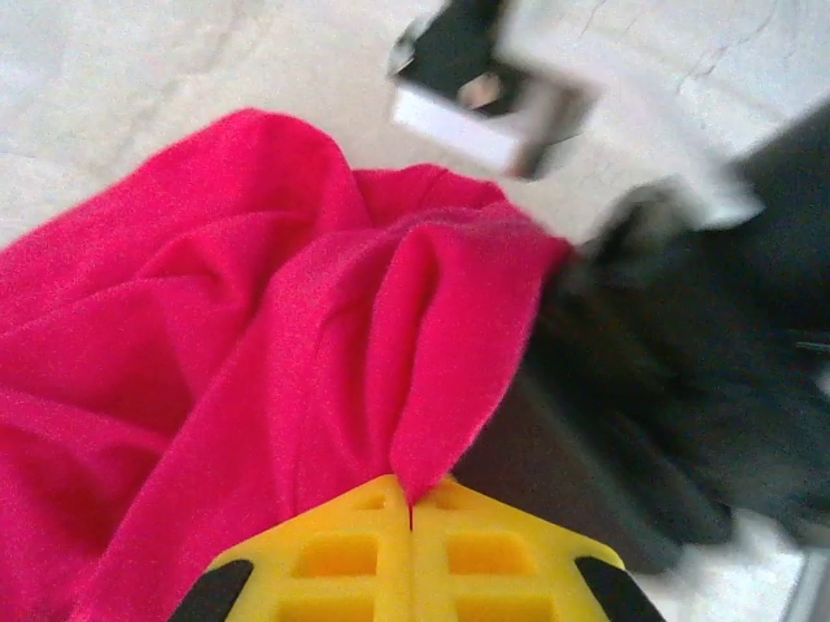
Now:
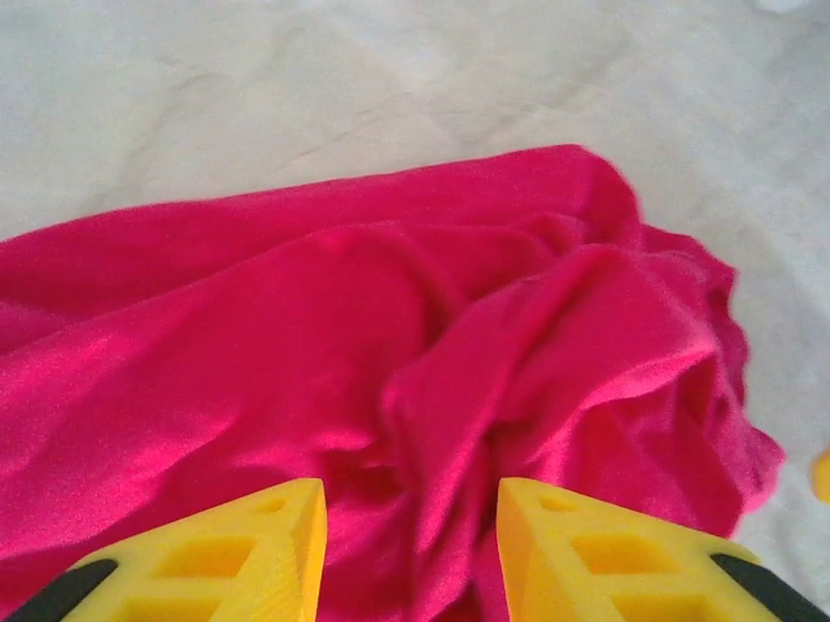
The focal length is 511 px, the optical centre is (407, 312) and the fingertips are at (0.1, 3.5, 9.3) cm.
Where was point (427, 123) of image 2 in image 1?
[34, 167]
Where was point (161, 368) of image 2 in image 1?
out of view
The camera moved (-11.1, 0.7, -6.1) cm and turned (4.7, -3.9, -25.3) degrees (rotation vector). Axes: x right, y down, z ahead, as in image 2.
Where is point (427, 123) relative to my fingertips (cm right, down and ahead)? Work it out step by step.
In image 1: (34, 167)
Lens distortion: small
Corrected for the turn = (34, 167) rotated by (-4.7, 3.9, 25.3) degrees = (174, 88)
Shift in x = 174 - 427 = -253 px
Pixels from centre = 174 - 407 = -233 px
Depth = (focal length * move right - pixels from centre * move ahead) / shift = (511 * (-11.1) - (-233) * (-6.1)) / (-253) = (-5672.1 - 1421.3) / (-253) = -7093.4 / (-253) = 28.0 cm
Right of the camera = (x - centre x) * depth / focal length = (427 - 407) * 28.0 / 511 = 1.1 cm
Down from the camera = (y - centre y) * depth / focal length = (123 - 312) * 28.0 / 511 = -10.4 cm
From the fingertips = (right, down, depth) - fingertips = (1.1, -10.4, 28.0) - (0.1, 3.5, 9.3) = (1.0, -13.9, 18.7) cm
Between the fingers? no
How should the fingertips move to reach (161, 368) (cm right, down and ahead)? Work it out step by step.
In image 1: out of view, so can't triangulate
Depth by eye ≈ 17.9 cm
Right of the camera = (x - centre x) * depth / focal length = (161 - 407) * 17.9 / 511 = -8.6 cm
Down from the camera = (y - centre y) * depth / focal length = (368 - 312) * 17.9 / 511 = 2.0 cm
From the fingertips = (right, down, depth) - fingertips = (-8.6, 2.0, 17.9) - (0.1, 3.5, 9.3) = (-8.7, -1.5, 8.6) cm
Between the fingers? no
